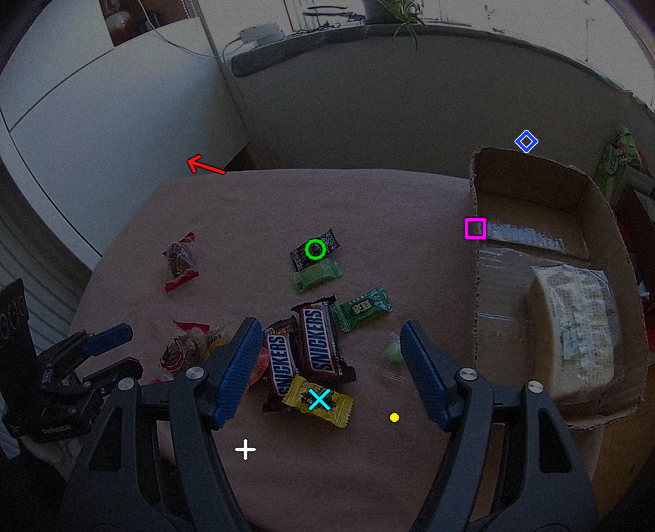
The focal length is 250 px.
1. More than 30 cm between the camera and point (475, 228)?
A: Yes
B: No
B: No
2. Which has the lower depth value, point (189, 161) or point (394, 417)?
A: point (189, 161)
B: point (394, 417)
B: point (394, 417)
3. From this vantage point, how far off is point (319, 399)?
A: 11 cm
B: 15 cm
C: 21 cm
B: 15 cm
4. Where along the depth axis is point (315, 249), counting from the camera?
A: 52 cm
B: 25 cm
B: 25 cm
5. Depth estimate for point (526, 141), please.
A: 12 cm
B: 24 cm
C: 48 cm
C: 48 cm
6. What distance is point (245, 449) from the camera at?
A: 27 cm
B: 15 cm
B: 15 cm
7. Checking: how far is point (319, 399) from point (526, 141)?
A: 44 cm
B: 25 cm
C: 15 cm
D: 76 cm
D: 76 cm
